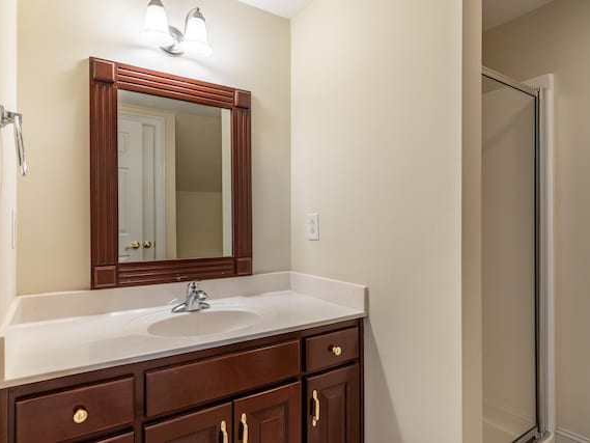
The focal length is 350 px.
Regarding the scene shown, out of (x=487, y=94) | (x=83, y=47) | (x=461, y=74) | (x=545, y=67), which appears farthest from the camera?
(x=545, y=67)

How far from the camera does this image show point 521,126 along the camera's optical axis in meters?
1.80

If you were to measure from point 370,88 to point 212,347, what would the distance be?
45.6 inches

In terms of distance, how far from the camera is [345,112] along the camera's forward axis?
157cm

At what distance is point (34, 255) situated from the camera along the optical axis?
1.26 meters

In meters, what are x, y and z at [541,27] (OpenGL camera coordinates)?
(1.35, 1.06, -1.93)

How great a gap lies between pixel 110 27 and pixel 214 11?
1.64ft

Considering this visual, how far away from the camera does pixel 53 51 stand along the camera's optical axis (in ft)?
4.23

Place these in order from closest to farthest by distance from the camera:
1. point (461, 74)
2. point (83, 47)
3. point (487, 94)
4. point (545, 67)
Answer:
point (461, 74) → point (83, 47) → point (487, 94) → point (545, 67)

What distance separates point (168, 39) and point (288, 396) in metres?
1.52

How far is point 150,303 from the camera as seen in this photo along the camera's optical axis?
1.47 m

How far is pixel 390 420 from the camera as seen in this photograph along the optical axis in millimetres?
1371

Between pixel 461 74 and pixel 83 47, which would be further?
pixel 83 47

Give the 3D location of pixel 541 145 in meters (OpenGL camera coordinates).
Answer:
(1.30, 0.40, -1.86)

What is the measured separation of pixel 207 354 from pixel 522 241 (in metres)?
1.62

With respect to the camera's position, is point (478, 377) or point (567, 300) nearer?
point (478, 377)

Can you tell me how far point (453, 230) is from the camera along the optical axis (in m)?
1.17

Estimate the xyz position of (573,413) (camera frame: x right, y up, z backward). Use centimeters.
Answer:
(143, -98, -181)

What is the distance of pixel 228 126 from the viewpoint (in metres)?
1.70

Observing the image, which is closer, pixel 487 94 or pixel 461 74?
pixel 461 74

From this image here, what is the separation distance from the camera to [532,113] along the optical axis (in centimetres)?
185

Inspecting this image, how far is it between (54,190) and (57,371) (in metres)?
0.73

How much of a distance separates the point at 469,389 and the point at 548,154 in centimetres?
136
